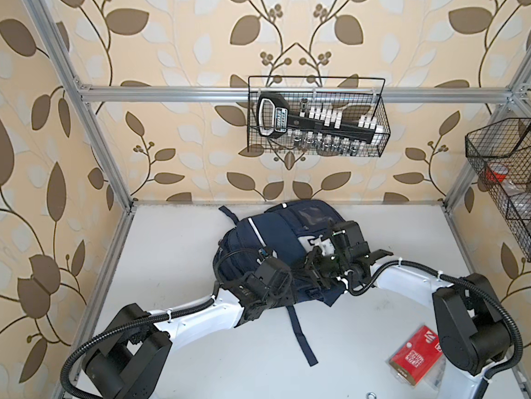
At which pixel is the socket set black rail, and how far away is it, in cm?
(273, 119), 88.1 cm
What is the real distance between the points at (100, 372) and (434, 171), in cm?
113.8
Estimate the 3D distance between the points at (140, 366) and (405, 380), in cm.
67.0
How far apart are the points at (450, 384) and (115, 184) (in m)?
1.13
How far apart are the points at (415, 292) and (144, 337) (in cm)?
45.3
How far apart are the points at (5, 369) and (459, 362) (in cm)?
87.3
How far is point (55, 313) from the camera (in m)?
0.87
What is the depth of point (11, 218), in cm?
73.1
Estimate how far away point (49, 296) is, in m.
0.86
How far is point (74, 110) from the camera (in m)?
0.96
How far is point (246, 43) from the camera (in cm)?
85.3
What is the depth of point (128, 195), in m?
1.24
